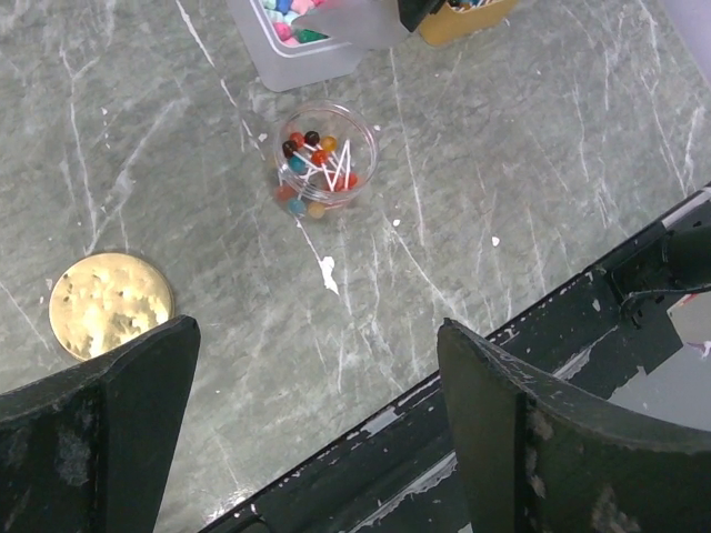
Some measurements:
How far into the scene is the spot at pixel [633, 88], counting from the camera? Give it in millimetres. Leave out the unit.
599
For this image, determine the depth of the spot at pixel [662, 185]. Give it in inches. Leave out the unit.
22.8
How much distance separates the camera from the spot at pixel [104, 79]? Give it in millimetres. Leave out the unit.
382
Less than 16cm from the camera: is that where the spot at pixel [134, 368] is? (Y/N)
Y
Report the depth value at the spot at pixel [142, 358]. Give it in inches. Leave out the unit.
4.1
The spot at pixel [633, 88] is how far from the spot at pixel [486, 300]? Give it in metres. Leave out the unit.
0.359
